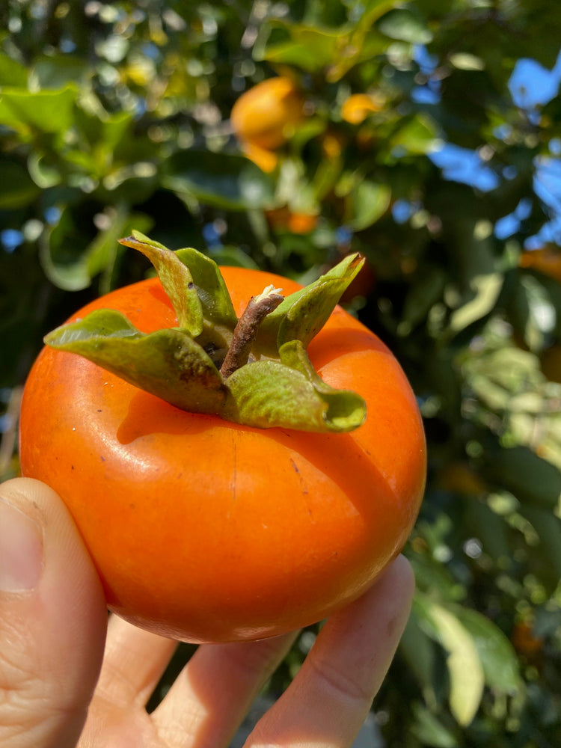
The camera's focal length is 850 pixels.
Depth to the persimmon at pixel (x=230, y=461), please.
15.1 cm.

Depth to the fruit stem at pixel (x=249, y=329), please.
16.4 cm.

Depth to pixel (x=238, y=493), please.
14.9 cm.

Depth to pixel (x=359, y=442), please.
15.9 cm.

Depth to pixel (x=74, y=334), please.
14.9 cm.

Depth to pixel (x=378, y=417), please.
16.2 cm.

